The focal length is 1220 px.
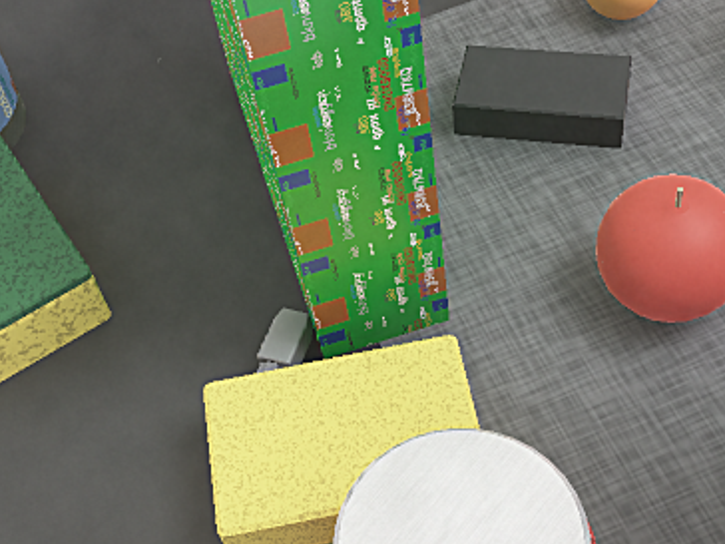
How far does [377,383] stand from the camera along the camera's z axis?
1.591 feet

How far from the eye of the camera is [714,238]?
1.590 ft

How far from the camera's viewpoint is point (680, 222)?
1.595ft

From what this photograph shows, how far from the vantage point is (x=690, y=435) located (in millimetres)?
494

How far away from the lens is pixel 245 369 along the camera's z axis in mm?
537

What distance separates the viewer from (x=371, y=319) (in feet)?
1.707

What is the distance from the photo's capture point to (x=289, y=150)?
16.76 inches

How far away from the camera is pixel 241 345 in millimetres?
545
